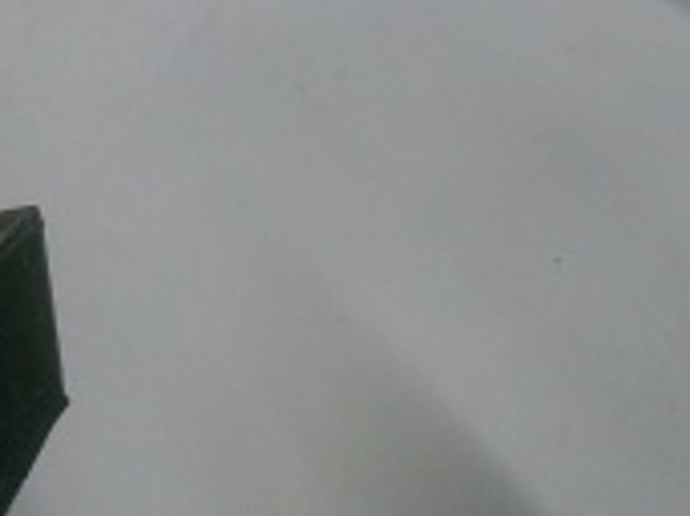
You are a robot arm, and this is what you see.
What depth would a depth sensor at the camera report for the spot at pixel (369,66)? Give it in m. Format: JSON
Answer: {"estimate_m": 0.206}
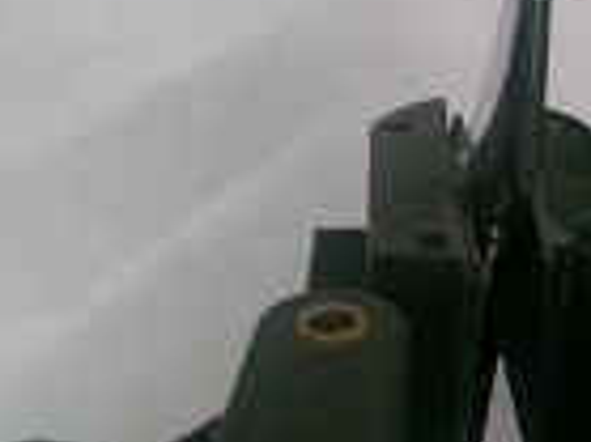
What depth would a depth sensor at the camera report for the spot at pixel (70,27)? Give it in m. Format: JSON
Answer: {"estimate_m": 0.210}
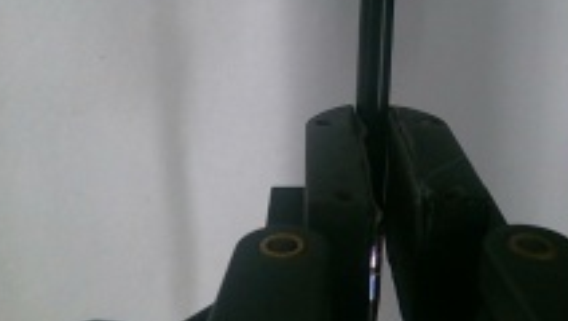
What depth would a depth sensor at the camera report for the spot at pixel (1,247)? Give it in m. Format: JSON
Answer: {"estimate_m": 0.167}
